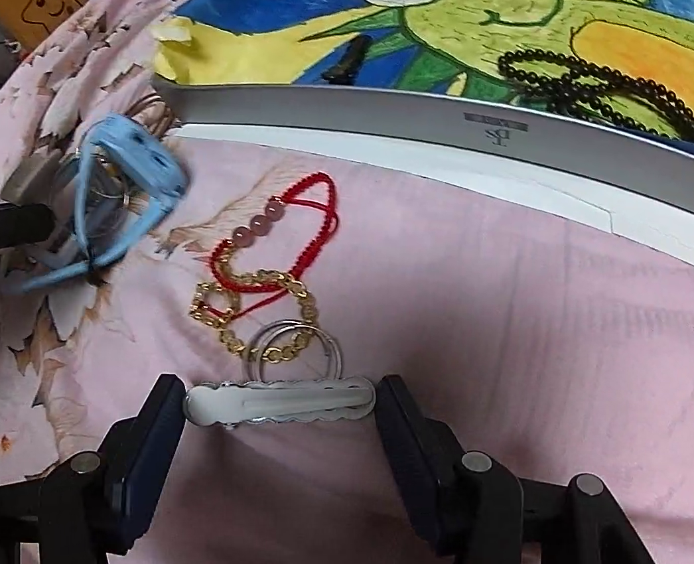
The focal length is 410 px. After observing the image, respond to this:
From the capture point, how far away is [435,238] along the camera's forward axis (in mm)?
142

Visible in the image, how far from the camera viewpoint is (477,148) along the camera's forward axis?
151 mm

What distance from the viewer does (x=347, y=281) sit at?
142 mm

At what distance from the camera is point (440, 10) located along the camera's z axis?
0.201 meters

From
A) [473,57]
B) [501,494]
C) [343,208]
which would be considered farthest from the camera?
[473,57]

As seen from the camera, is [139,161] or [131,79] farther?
[131,79]

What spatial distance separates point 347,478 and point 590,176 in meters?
0.138

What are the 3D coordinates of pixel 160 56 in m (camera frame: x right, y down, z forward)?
(-0.099, -0.128, 0.186)

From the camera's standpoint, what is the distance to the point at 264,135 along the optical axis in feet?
0.613

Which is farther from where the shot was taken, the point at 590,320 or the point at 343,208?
the point at 343,208

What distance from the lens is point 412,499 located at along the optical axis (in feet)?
0.263

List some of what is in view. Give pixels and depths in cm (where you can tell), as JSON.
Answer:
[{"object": "black bead necklace", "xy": [592, 81]}, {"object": "white hair clip", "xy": [279, 401], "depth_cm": 11.2}, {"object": "gold chain", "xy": [267, 308]}, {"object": "silver tray", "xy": [485, 135], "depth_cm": 14.1}, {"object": "black clip", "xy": [346, 62], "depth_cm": 19.5}, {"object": "red cord bracelet", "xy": [286, 229]}]

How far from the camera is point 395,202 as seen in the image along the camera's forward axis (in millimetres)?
153

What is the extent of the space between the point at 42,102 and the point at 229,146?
0.724 ft

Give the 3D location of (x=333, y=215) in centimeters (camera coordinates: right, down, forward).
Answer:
(-0.5, -2.6, 15.6)

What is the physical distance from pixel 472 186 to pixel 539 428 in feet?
0.296

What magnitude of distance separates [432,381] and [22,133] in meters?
0.373

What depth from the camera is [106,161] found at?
6.74 inches
